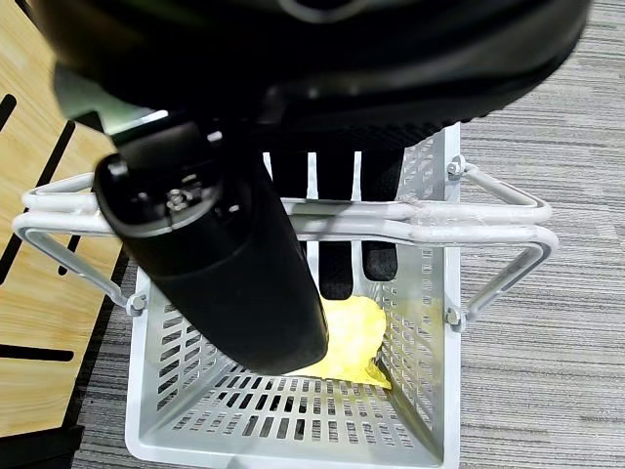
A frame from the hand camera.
Looking at this photo, is the spot at 306,345 or the spot at 520,350 farther from where the picture was taken?
Answer:
The spot at 520,350
Are the camera and the spot at 380,404 separated by more than 20 centimeters?
Answer:
Yes
At what distance from the camera does the spot at 126,271 appear?
Answer:
63.8 centimeters
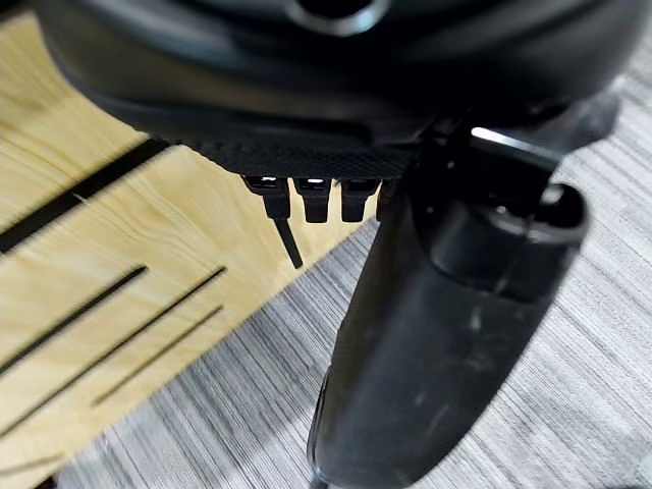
Looking at this photo, is the spot at 266,175 or the spot at 398,205 farther from where the picture was taken?
Answer:
The spot at 266,175
Are the camera and the spot at 216,305 separated by more than 32 centimeters?
Answer:
Yes
At what distance from the camera does the spot at 412,457 appear?
Answer:
8.4 centimeters
